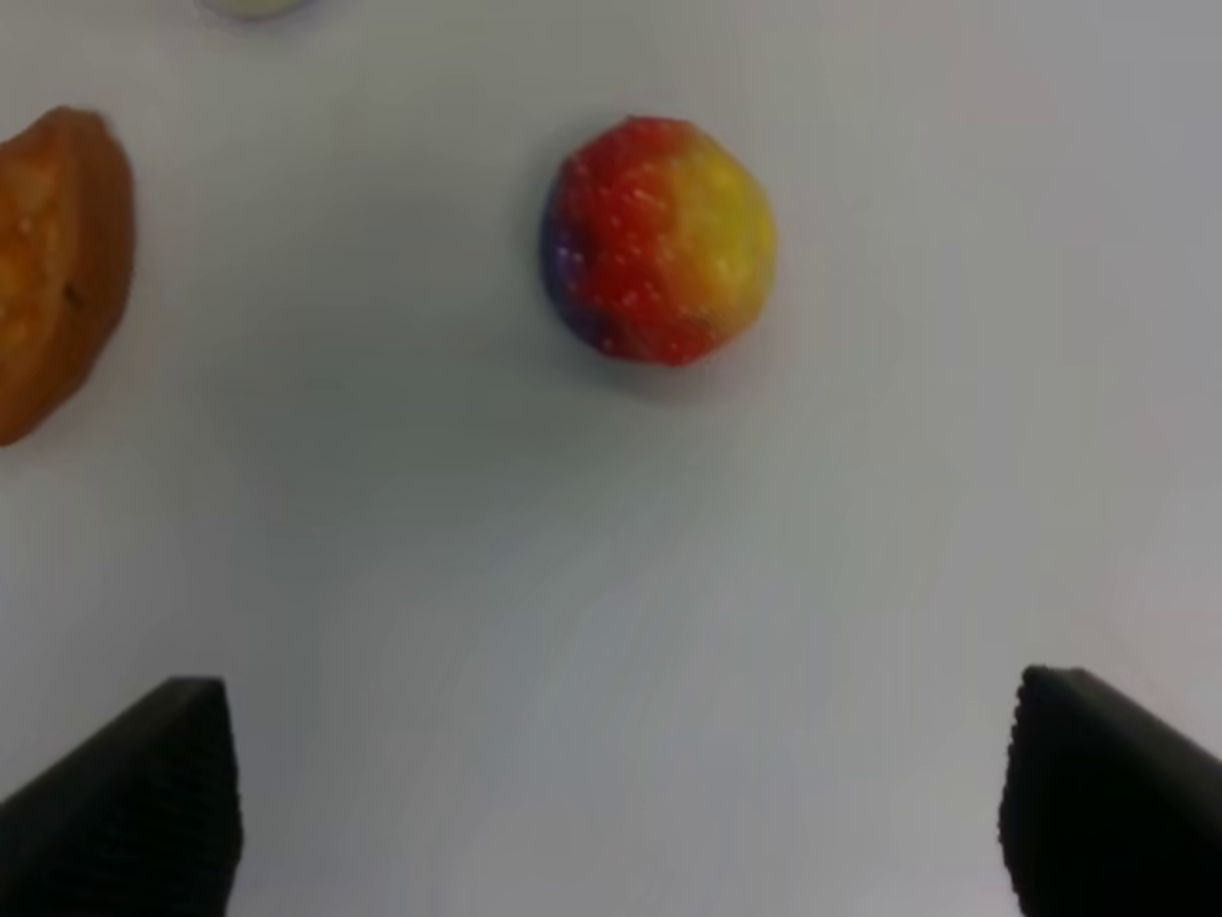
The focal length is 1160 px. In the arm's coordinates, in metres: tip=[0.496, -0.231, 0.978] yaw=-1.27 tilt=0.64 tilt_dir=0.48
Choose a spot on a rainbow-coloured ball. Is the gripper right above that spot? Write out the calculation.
Rainbow-coloured ball: pixel (659, 237)
Where the gripper would land: (696, 741)
Gap right in the image ≈ -0.005 m
Gap up in the image ≈ 0.128 m
Image right, in the arm's axes = (cos(yaw), sin(yaw)) = (cos(-1.27), sin(-1.27)) = (0.296, -0.955)
Image up, in the arm's axes = (-sin(yaw), cos(yaw)) = (0.955, 0.296)
Move = gap right · image right + gap up · image up = -0.005 · (0.296, -0.955) + 0.128 · (0.955, 0.296) = (0.121, 0.043) m
Goal = tip + move = (0.496, -0.231) + (0.121, 0.043) = (0.617, -0.188) m
Distance to move = √(0.121² + 0.043²) = 0.128 m
Lined up (within 0.02 m)? 0.128 ≥ 0.02, so no
